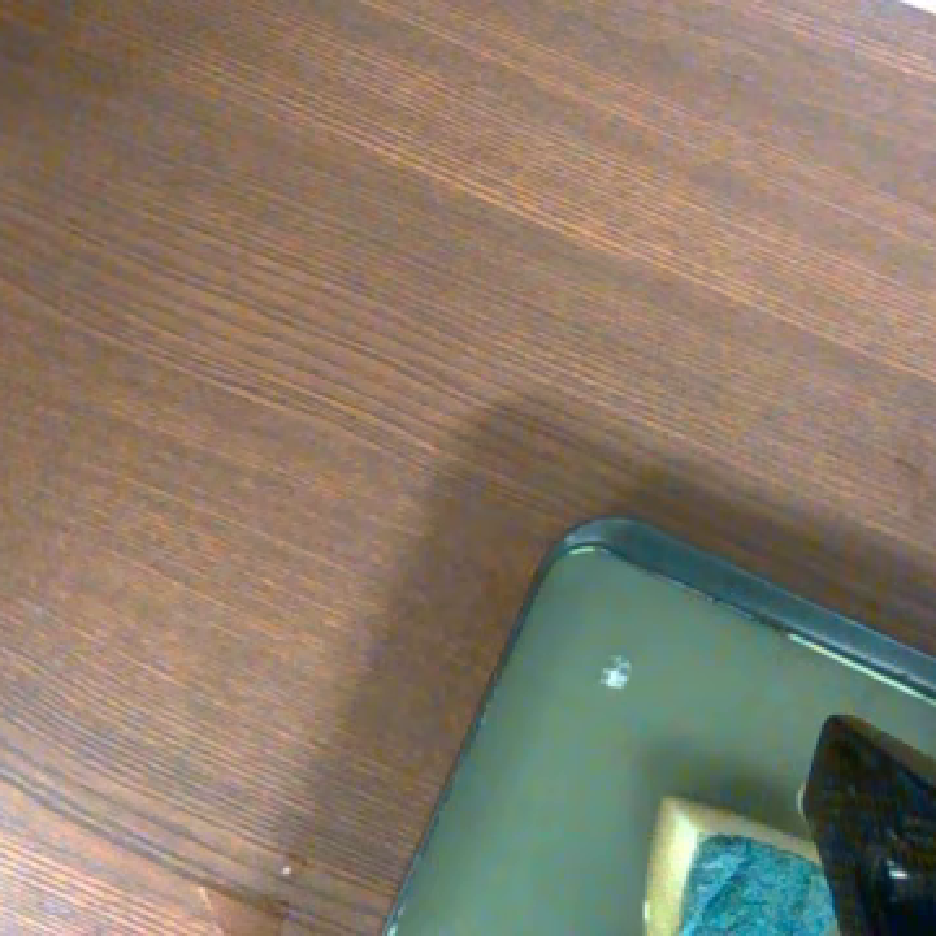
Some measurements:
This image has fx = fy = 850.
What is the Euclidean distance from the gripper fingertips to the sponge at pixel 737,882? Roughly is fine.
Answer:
215 mm.
